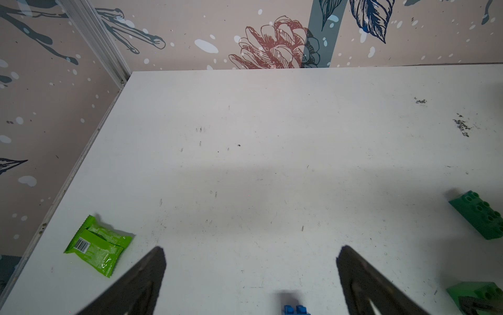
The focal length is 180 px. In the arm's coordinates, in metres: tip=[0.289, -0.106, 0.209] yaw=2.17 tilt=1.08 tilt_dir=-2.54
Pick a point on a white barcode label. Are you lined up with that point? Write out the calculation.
White barcode label: at (82, 244)
Going straight down, the gripper lands at: (249, 274)
Gap right in the picture ~ -0.253 m
Gap up in the picture ~ 0.034 m
Picture right, in the arm's axes = (cos(yaw), sin(yaw)) = (cos(2.17), sin(2.17)) = (-0.564, 0.826)
Picture up, in the arm's axes = (-sin(yaw), cos(yaw)) = (-0.826, -0.564)
Move = gap right * picture right + gap up * picture up = -0.253 * (-0.564, 0.826) + 0.034 * (-0.826, -0.564) = (0.115, -0.228) m
Goal = tip + move = (0.289, -0.106) + (0.115, -0.228) = (0.404, -0.334) m
Length of the move = sqrt(0.115**2 + (-0.228)**2) = 0.255 m
Lined up (within 0.02 m)? 0.255 >= 0.02, so no
